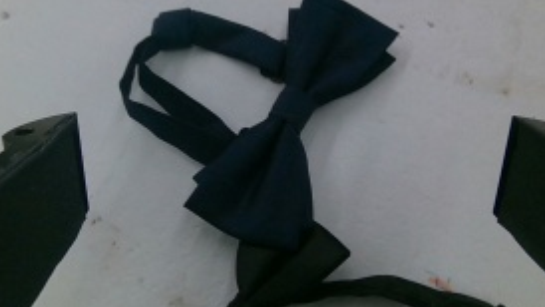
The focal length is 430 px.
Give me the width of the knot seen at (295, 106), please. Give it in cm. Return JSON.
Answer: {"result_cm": 1.7}
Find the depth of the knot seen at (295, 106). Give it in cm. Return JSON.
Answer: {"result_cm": 18.7}
